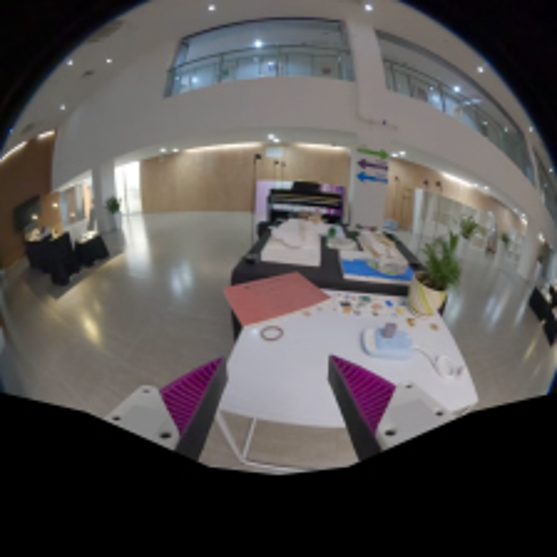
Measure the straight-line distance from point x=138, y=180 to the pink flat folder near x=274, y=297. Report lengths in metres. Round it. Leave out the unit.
7.7
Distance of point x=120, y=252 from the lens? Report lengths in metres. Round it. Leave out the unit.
3.3
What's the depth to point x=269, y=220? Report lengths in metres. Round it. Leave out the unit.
3.9
